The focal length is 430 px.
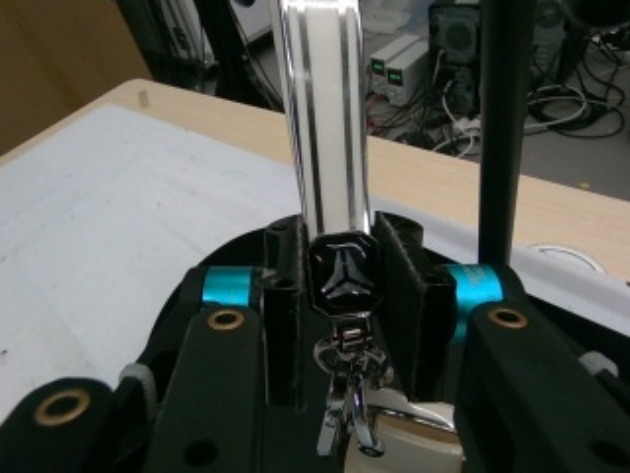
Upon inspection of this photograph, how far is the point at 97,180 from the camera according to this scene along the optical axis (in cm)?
42.2

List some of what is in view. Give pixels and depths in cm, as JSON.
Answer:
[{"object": "keychain", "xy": [341, 274], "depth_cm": 9.8}]

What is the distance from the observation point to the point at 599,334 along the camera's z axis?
0.597ft

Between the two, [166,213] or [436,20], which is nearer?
[166,213]

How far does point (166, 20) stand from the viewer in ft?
4.116

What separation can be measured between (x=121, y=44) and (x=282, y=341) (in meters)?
2.114

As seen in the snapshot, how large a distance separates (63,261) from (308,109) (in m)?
0.323

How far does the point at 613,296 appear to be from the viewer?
22.7cm

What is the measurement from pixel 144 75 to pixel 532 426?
2.181 meters

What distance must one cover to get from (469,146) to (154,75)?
152.5 centimetres

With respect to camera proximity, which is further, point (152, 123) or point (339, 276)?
point (152, 123)

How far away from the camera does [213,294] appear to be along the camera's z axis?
0.078m

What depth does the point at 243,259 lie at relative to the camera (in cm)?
26.9

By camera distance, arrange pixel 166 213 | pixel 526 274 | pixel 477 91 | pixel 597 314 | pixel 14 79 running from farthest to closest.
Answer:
pixel 14 79 > pixel 477 91 > pixel 166 213 > pixel 526 274 > pixel 597 314

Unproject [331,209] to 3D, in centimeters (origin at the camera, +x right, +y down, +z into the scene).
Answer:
(0.4, -0.6, 10.2)

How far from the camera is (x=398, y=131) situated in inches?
61.11

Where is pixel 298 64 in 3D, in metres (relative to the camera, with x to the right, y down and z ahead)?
(-0.004, -0.036, 0.088)

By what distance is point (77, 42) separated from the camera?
5.580 feet
